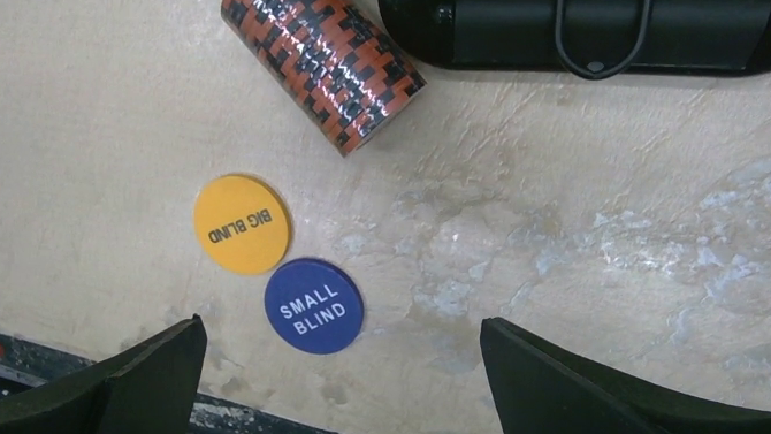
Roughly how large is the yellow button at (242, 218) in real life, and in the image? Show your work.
Actual span ≈ 4.7 cm
Edges: (242, 175), (242, 273)
Span in pixels = 273 - 175 = 98 px
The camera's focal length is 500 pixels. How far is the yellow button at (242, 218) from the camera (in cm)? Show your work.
Distance from the camera = focal length × actual span / span in pixels = 500 × 4.7 / 98 = 24.0 cm
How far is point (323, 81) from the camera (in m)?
0.16
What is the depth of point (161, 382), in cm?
10.9
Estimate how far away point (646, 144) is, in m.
0.18
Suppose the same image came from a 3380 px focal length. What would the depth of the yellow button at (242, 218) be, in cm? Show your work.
Distance from the camera = focal length × actual span / span in pixels = 3380 × 4.7 / 98 = 162.1 cm
